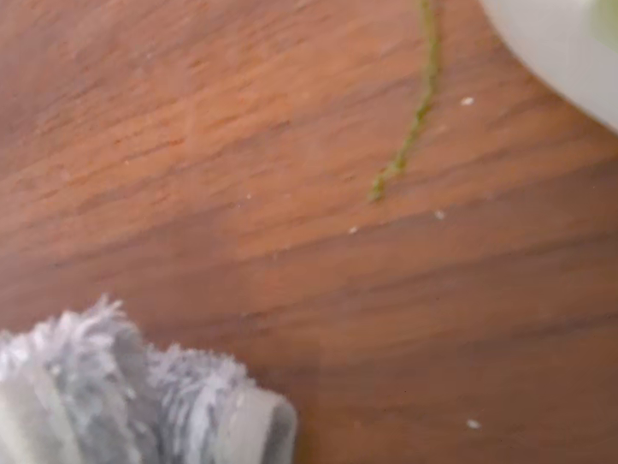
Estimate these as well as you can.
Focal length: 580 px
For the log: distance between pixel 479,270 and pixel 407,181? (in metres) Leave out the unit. 0.018
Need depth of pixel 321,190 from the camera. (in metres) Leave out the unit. 0.107
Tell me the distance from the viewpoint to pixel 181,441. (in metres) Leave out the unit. 0.097
